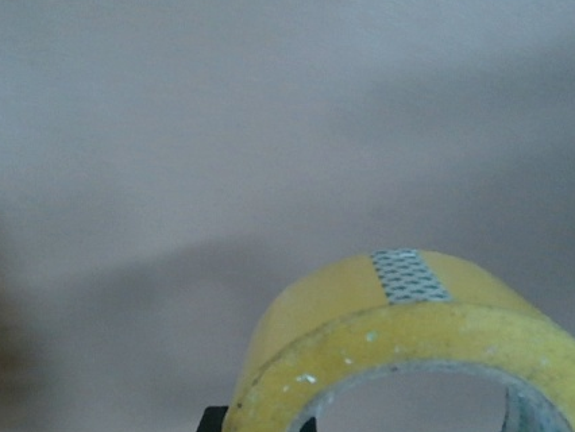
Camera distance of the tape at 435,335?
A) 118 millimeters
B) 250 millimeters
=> A) 118 millimeters
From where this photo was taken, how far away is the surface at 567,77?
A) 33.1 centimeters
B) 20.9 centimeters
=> A) 33.1 centimeters
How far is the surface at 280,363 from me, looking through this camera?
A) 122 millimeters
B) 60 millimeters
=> A) 122 millimeters
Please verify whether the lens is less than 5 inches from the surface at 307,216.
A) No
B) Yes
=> A) No
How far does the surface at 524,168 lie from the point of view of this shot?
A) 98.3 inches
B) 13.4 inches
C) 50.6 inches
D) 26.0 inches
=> B) 13.4 inches
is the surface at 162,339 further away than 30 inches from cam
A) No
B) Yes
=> A) No
